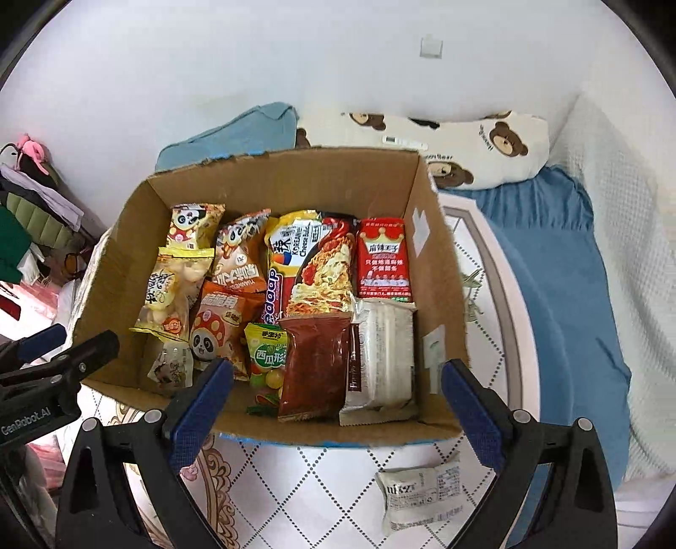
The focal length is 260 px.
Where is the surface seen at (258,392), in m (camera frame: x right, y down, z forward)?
(-0.070, 0.091, 0.209)

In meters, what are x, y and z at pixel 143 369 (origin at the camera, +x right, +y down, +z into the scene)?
(-0.227, 0.095, 0.231)

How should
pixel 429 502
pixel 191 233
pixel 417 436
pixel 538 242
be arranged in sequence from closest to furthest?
pixel 417 436
pixel 429 502
pixel 191 233
pixel 538 242

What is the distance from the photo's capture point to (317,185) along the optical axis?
0.267 metres

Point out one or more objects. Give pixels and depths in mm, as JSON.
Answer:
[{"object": "dark red sauce pouch", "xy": [313, 368], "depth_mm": 193}, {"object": "cardboard box", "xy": [118, 270], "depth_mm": 212}, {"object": "pale wafer pack", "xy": [382, 363], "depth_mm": 196}, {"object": "bed", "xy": [321, 498], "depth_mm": 188}]

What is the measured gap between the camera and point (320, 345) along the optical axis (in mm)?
198

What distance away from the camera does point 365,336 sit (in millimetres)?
203

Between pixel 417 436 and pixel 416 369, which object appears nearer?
pixel 417 436

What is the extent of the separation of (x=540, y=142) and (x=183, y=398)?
1.151 meters

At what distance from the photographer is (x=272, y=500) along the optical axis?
190 mm

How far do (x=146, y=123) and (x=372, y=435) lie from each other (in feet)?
4.470

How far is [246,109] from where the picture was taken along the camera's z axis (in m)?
0.808

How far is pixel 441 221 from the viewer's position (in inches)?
7.50

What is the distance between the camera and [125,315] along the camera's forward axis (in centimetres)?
21.9

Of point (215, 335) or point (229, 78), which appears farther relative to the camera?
point (229, 78)

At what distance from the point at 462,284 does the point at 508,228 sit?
2.391 ft

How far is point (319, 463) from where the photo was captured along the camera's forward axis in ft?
0.665

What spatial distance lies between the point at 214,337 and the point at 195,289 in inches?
2.87
